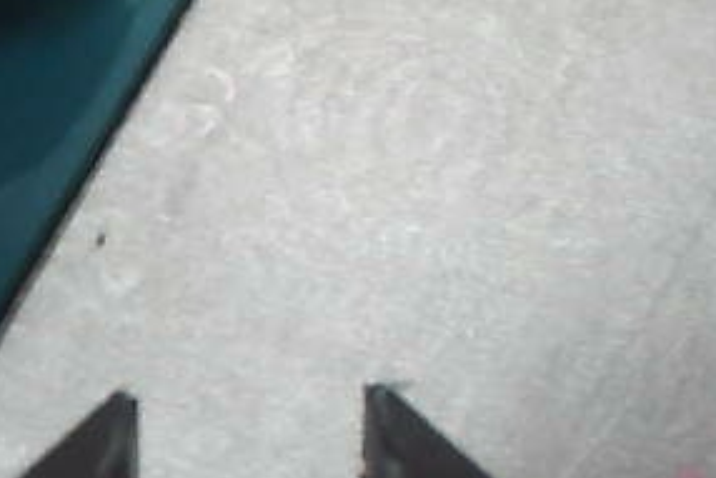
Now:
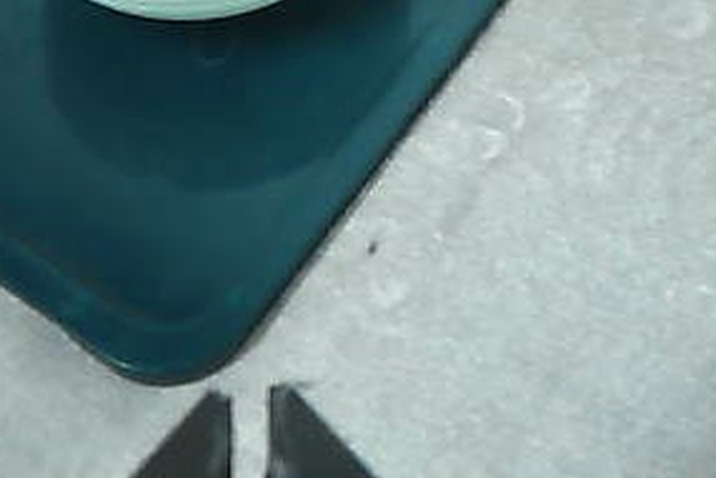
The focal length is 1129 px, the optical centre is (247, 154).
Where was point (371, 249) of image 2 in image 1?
[99, 240]
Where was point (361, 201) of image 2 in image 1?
[85, 194]
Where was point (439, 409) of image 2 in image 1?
[181, 387]
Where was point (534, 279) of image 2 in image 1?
[259, 244]
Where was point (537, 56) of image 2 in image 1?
[239, 28]
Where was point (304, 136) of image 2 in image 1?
[18, 138]
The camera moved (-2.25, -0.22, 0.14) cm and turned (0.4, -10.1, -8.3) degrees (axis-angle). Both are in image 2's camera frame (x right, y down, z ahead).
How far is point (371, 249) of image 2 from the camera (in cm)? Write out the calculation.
Match in image 1: (99, 240)
Lens distortion: small
Corrected for the turn = (99, 240) rotated by (-0.4, 10.1, 8.3) degrees = (287, 239)
Parallax in x = 287 − 371 = -84 px
Pixels from centre = 287 − 247 = 40 px
Depth = (focal length × move right − pixels from centre × move ahead) ÷ parallax = (1129 × (-2.25) − 40 × 0.14) ÷ (-84) = (-2540.25 − 5.6) ÷ (-84) = -2545.85 ÷ (-84) = 30.3 cm
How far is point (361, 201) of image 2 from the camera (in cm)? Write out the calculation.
Match in image 1: (85, 194)
Lens distortion: small
Corrected for the turn = (85, 194) rotated by (-0.4, 10.1, 8.3) degrees = (280, 192)
Parallax in x = 280 − 361 = -81 px
Pixels from centre = 280 − 247 = 33 px
Depth = (focal length × move right − pixels from centre × move ahead) ÷ parallax = (1129 × (-2.25) − 33 × 0.14) ÷ (-81) = (-2540.25 − 4.62) ÷ (-81) = -2544.87 ÷ (-81) = 31.4 cm
